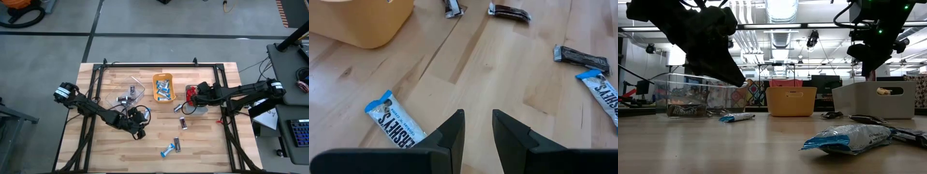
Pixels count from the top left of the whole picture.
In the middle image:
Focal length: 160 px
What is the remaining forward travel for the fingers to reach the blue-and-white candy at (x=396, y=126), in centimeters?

3.6cm

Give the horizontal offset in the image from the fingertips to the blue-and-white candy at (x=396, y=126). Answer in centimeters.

left 7.9cm

